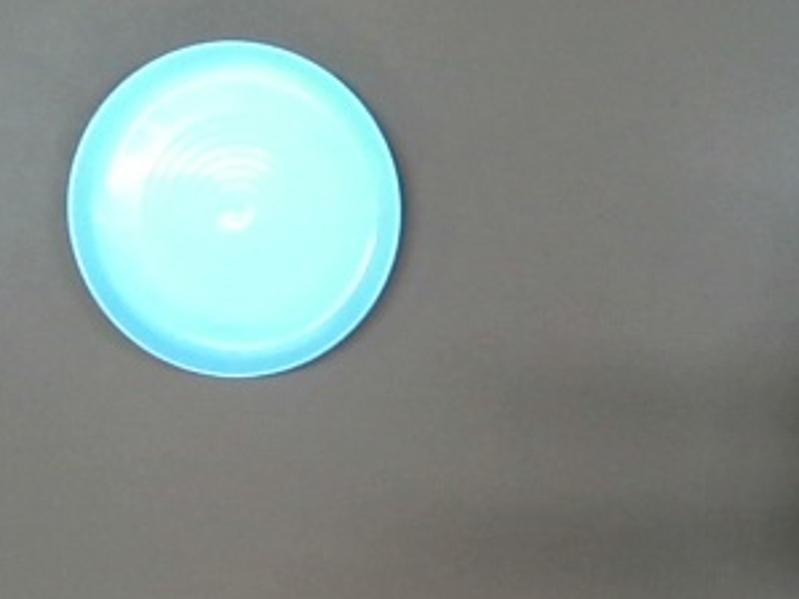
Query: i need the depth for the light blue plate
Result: ~0.590 metres.
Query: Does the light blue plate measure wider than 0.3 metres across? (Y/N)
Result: N.
